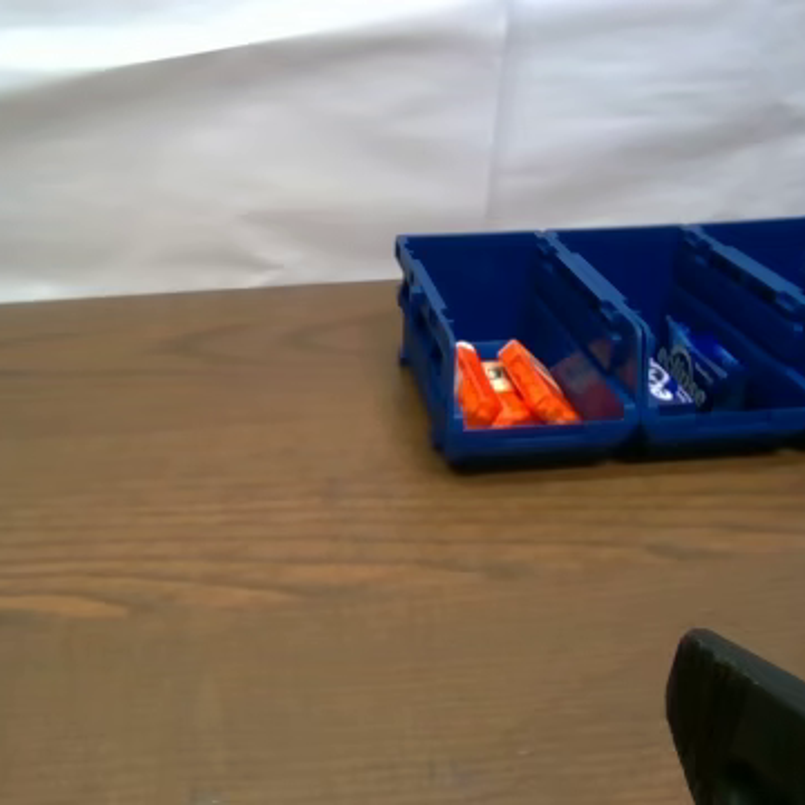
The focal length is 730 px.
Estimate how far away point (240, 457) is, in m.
0.41
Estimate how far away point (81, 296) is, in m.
0.60
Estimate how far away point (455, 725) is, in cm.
26.8
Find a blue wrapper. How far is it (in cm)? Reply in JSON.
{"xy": [705, 370], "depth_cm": 41.1}
